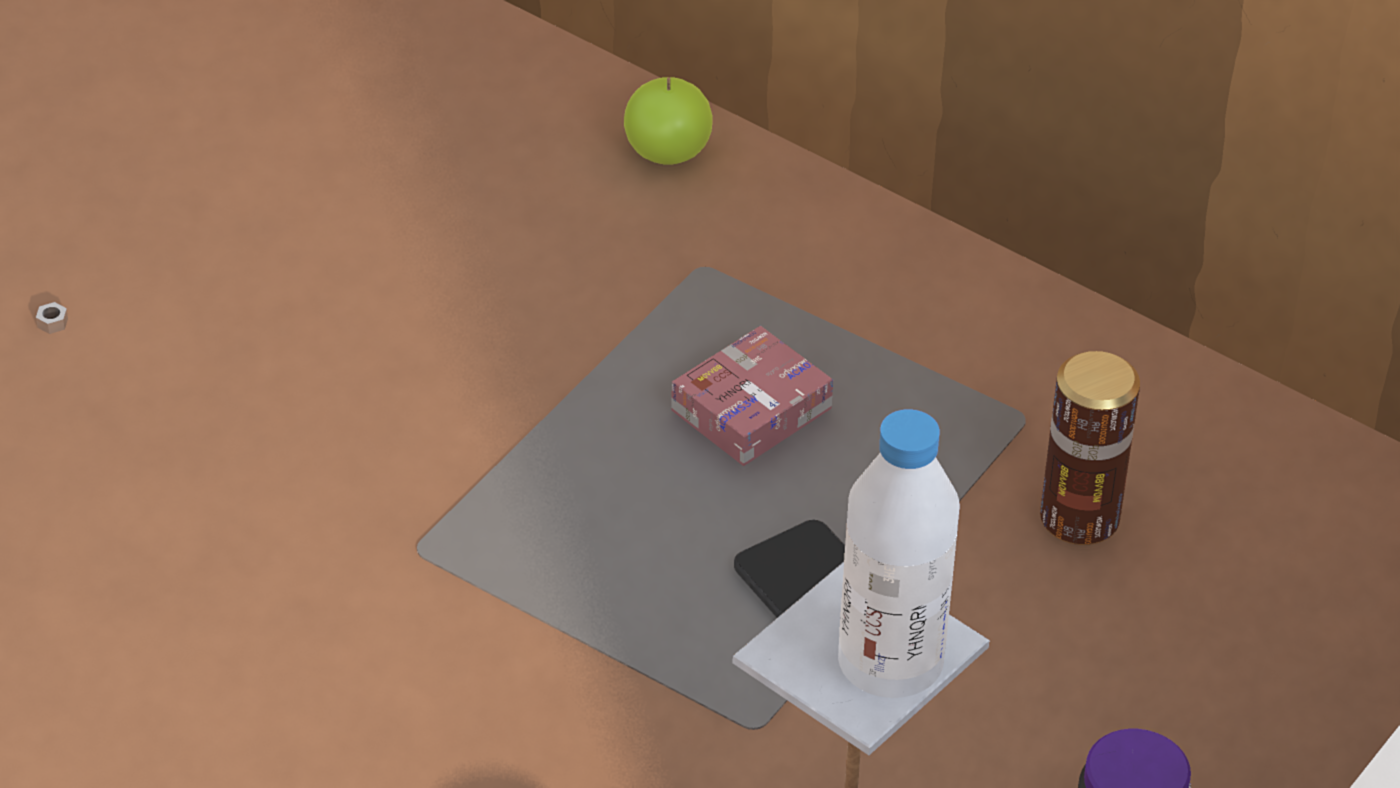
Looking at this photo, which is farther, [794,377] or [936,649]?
[794,377]

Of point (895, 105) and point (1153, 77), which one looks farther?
point (895, 105)

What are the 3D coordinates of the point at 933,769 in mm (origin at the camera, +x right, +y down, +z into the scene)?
(145, 233, 2131)

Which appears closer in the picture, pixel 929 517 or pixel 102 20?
pixel 929 517

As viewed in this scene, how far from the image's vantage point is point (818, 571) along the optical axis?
7.329 feet

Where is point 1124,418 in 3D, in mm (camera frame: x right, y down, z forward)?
(270, 16, 2188)

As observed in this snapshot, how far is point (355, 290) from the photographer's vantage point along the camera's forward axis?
7.983 feet

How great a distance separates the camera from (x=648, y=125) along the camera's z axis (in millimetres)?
2497

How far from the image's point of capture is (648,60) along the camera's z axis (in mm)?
2875

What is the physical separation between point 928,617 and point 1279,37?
0.778m

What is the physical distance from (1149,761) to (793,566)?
1.049 ft

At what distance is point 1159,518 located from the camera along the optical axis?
228.7 centimetres

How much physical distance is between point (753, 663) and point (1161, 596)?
46.1 cm

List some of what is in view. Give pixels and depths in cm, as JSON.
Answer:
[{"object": "box", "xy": [752, 395], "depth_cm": 232.0}, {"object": "bottle", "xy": [898, 562], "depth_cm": 177.4}]

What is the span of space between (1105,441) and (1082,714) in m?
0.175

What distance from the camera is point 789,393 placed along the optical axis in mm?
2322

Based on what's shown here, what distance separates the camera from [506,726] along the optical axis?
2.150 m

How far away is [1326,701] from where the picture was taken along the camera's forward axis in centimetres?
217.5
